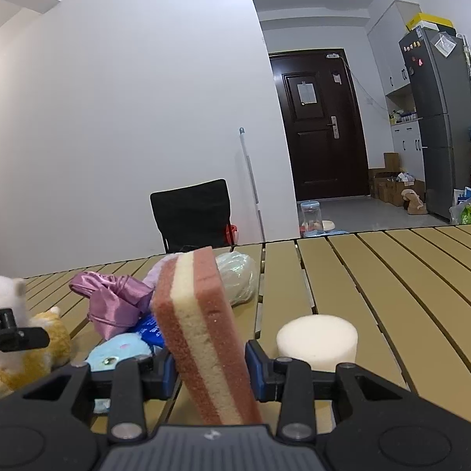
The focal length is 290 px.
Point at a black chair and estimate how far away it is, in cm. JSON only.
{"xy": [191, 215], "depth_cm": 127.9}
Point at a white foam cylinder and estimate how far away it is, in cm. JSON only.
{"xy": [317, 341], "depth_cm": 19.2}
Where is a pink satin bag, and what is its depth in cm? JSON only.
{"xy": [113, 303], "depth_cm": 25.8}
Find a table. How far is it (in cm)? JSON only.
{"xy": [407, 293], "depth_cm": 27.2}
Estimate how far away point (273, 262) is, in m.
0.44
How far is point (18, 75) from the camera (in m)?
1.52
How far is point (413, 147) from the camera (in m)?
2.59
